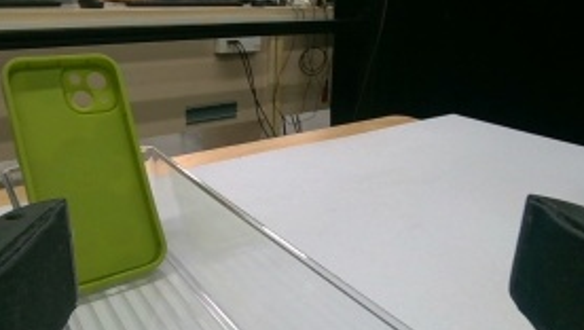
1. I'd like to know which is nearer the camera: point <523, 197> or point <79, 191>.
point <79, 191>
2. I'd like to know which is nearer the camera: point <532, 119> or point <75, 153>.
point <75, 153>
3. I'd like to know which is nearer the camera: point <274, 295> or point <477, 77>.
point <274, 295>
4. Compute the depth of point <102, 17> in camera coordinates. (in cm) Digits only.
133.8
